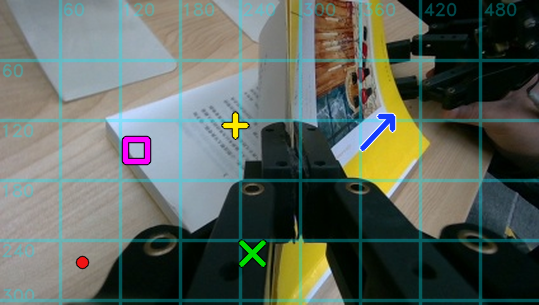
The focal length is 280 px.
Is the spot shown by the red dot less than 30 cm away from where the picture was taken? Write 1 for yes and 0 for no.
1
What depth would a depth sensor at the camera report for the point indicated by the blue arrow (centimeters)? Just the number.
25.3
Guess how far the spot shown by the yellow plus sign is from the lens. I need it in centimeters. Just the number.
20.8
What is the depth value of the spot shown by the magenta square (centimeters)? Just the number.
16.9
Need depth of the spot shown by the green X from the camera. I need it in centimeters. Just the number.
5.5
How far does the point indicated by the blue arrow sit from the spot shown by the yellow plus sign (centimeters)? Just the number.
14.6
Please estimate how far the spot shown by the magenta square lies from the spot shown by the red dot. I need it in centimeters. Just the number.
6.6
